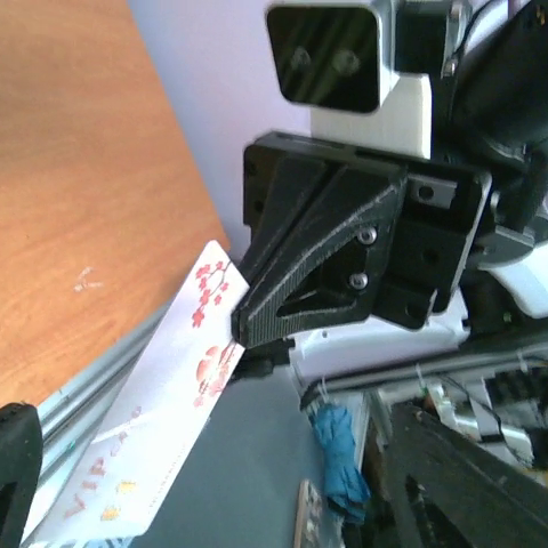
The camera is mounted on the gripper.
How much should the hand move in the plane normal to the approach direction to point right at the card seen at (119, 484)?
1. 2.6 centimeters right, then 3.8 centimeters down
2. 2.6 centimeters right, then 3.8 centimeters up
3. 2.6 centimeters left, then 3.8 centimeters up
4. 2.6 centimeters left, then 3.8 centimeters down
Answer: 4
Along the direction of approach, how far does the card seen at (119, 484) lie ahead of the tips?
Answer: 1.6 centimeters
